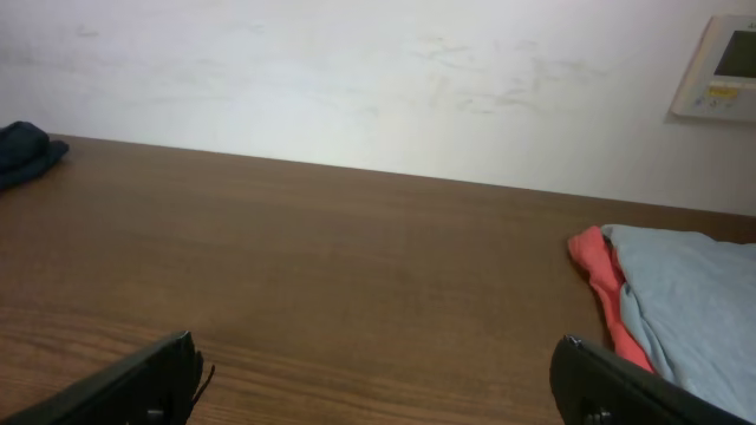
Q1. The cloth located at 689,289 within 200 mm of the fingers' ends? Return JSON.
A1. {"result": false}

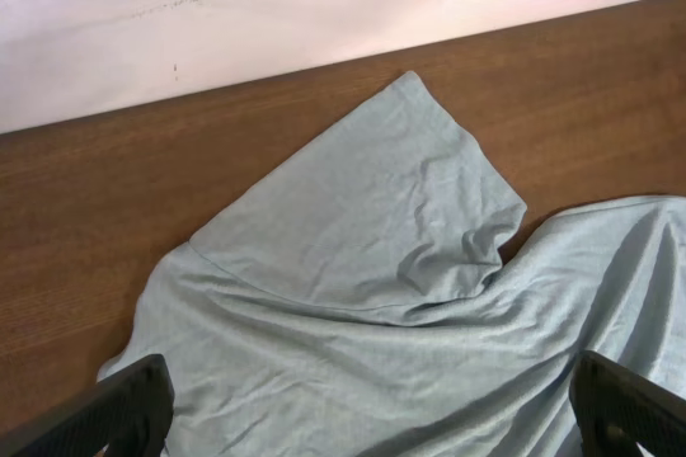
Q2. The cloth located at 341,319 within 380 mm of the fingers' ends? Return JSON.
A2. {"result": true}

